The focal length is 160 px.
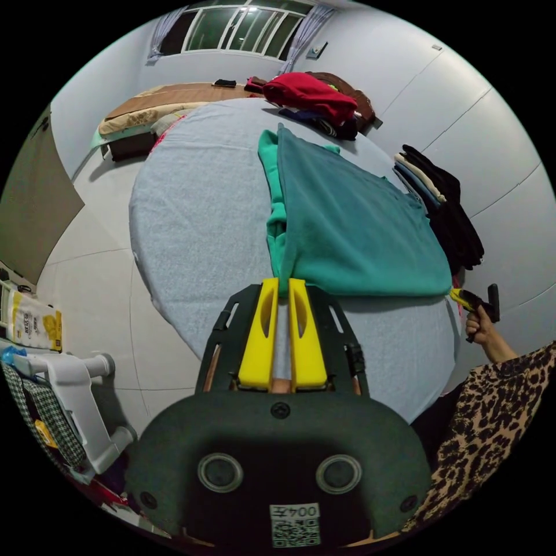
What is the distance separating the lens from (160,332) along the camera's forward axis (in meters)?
0.656

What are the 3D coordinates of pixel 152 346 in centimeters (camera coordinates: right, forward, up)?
(-63.2, 62.1, -30.5)

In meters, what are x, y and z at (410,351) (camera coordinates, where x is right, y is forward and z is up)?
(0.225, 0.215, -0.116)

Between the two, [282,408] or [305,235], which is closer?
[282,408]

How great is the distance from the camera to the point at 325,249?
0.624 ft

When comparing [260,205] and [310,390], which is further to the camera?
[260,205]

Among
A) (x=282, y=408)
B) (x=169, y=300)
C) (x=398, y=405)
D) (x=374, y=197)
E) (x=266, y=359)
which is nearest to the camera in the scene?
(x=282, y=408)

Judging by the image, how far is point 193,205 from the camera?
0.161 m

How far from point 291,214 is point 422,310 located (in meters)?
0.320

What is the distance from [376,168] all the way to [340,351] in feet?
2.119

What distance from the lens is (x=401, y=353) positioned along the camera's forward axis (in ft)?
0.672

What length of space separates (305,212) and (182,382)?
874 millimetres

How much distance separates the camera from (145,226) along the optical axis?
0.135 metres

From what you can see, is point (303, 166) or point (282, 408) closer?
point (282, 408)

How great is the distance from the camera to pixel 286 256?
16.9cm

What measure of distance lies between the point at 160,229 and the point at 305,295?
163 mm

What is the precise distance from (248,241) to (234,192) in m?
0.078

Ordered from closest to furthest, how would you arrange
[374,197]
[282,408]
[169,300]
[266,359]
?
[282,408] → [266,359] → [169,300] → [374,197]

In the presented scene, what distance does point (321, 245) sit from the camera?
0.618 feet

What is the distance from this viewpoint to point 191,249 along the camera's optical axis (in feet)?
0.485

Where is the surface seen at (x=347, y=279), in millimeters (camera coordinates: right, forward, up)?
(83, 194, 6)

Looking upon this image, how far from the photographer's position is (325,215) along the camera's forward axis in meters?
0.212

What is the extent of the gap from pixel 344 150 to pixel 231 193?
443mm
